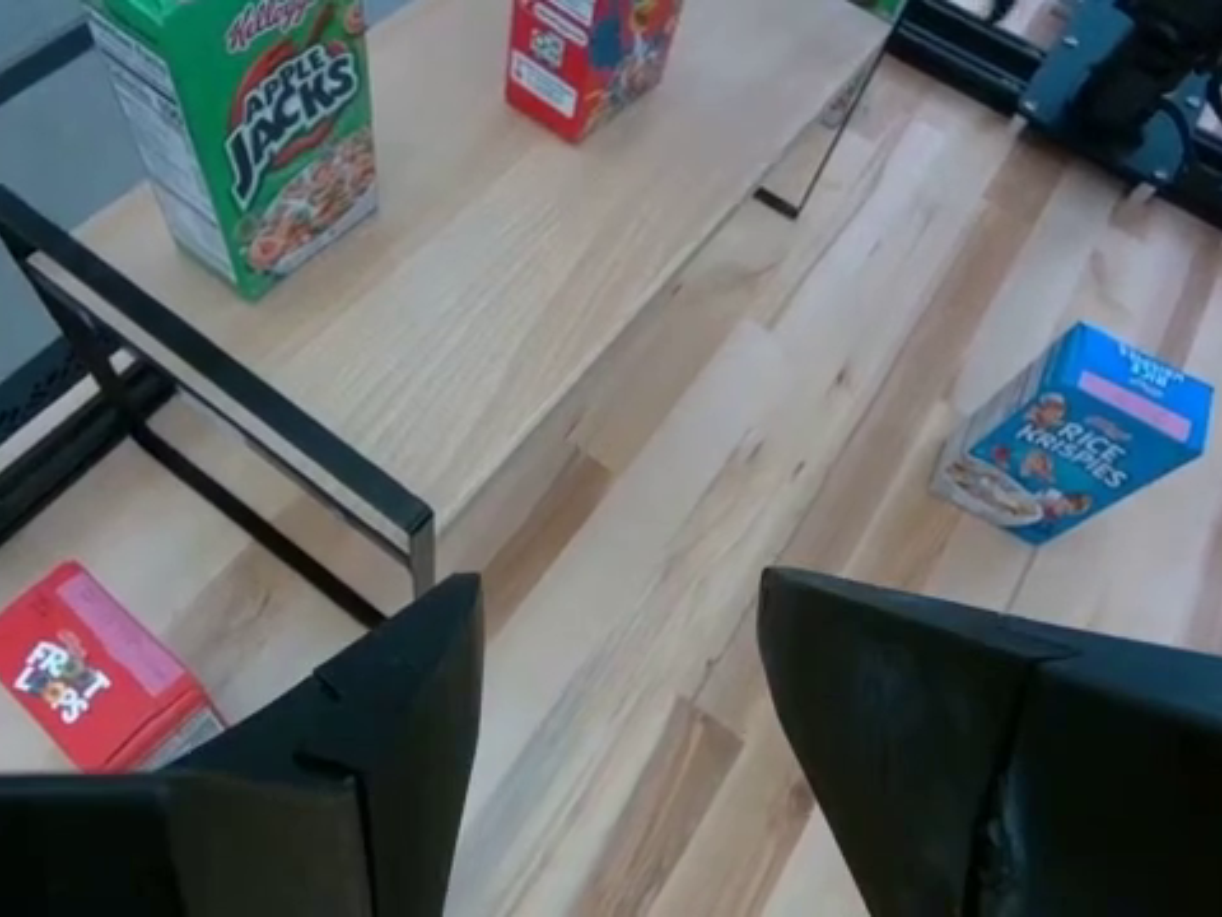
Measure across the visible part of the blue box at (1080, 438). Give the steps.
Physical size ≈ 12.3 cm
Endpoints: (989, 519), (1165, 365)
Size in pixels = sqrt((1165 - 989)^2 + (519 - 365)^2) = 234 px
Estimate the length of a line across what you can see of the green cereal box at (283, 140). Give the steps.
Physical size ≈ 7.9 cm
Endpoints: (141, 151), (370, 134)
Size in pixels = sqrt((370 - 141)^2 + (151 - 134)^2) = 230 px
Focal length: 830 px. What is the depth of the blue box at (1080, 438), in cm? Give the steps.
Depth = focal length * physical size / size in pixels = 830 * 12.3 / 234 = 43.6 cm
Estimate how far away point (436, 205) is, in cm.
35.4
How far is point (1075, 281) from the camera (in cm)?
60.3
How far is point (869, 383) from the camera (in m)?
0.532
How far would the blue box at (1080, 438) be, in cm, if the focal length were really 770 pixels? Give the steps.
Depth = focal length * physical size / size in pixels = 770 * 12.3 / 234 = 40.5 cm
